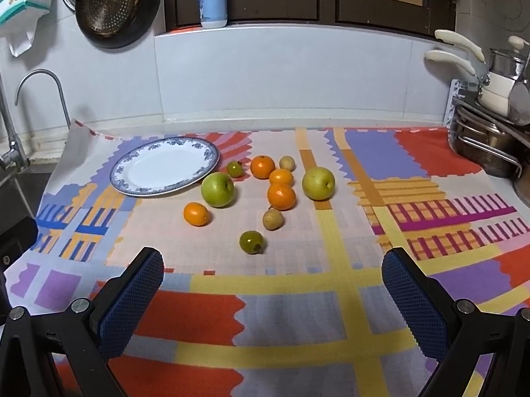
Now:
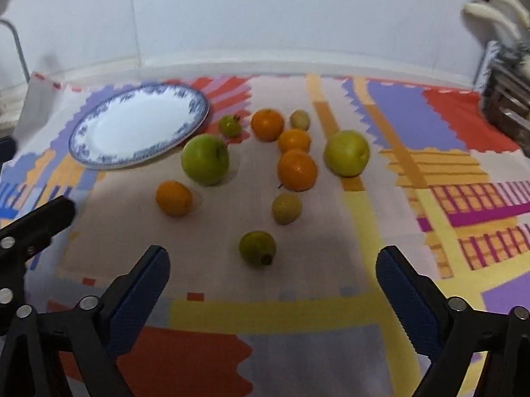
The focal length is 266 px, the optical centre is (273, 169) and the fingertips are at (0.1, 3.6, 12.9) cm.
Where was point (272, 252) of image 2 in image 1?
[260, 244]
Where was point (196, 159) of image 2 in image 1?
[212, 189]
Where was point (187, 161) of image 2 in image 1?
[205, 191]
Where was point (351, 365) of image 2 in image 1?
[314, 317]
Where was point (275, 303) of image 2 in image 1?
[262, 276]
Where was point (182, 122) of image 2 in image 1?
[199, 166]
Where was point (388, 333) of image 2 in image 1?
[342, 298]
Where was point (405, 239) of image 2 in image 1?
[361, 239]
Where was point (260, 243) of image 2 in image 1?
[252, 238]
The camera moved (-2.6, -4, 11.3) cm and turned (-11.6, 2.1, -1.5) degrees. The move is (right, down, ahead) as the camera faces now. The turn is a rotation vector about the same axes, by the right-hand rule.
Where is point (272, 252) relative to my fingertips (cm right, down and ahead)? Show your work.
In image 1: (260, 244)
Lens distortion: small
Corrected for the turn = (260, 244) rotated by (11.6, -2.1, 1.5) degrees = (250, 188)
Shift in y = 188 − 252 = -64 px
Pixels from centre = 188 − 169 = 19 px
Depth = (focal length × move down − pixels from centre × move ahead) / shift = (266 × (-4) − 19 × 11.3) / (-64) = (-1064 − 214.7) / (-64) = -1278.7 / (-64) = 20.0 cm
Right of the camera ≈ -0.1 cm
Down from the camera ≈ 6.5 cm
Offset = (right, down, depth) − fingertips = (-0.1, 6.5, 20.0) − (0.1, 3.6, 12.9) = (-0.2, 2.9, 7.1) cm
Between the fingers? no
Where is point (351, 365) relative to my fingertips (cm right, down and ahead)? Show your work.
In image 1: (314, 317)
Lens distortion: too large to triangulate
Estimated depth ≈ 14.0 cm
Right of the camera ≈ 5.4 cm
Down from the camera ≈ 13.5 cm
Offset = (right, down, depth) − fingertips = (5.4, 13.5, 14.0) − (0.1, 3.6, 12.9) = (5.3, 9.9, 1.1) cm
Between the fingers? no
